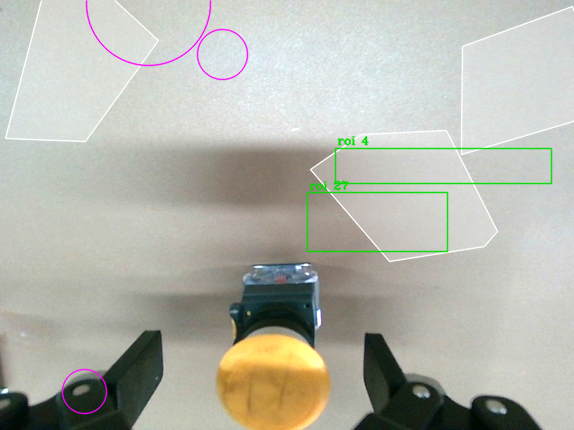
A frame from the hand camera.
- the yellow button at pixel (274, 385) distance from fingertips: 54 mm
